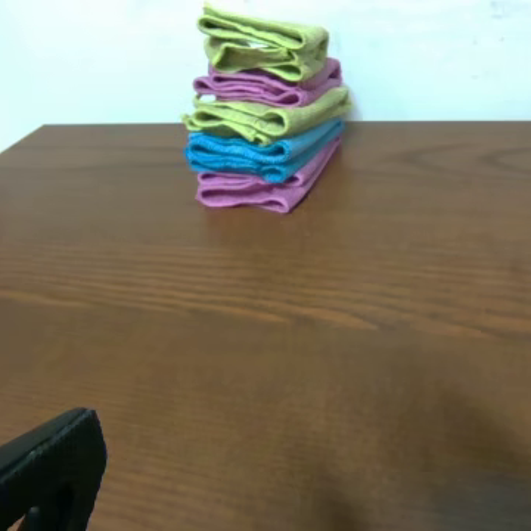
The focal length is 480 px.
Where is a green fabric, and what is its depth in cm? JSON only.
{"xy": [261, 123], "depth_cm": 42.7}
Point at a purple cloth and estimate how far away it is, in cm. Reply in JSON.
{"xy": [251, 86], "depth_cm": 44.1}
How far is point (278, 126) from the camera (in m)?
0.429
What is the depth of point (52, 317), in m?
0.364
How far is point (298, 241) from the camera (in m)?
0.415
